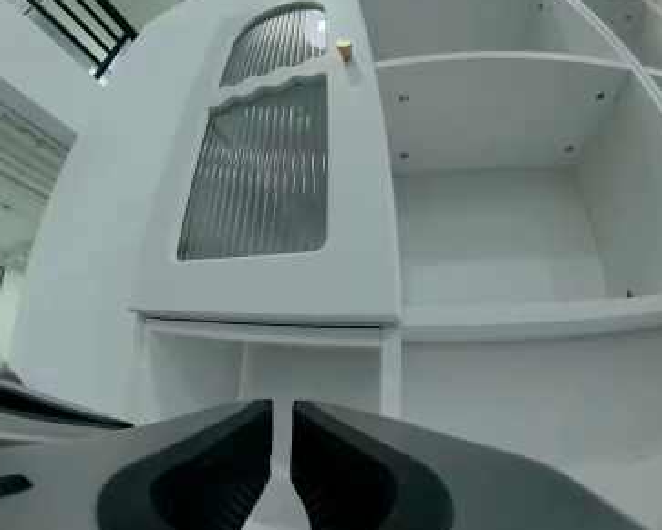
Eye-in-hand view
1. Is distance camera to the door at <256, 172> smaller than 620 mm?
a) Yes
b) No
a
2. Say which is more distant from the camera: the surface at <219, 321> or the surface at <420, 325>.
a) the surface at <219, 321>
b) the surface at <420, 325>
a
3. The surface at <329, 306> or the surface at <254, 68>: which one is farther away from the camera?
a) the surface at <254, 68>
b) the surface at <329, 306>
a
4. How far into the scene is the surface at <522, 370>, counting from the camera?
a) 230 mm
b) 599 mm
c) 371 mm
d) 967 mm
c
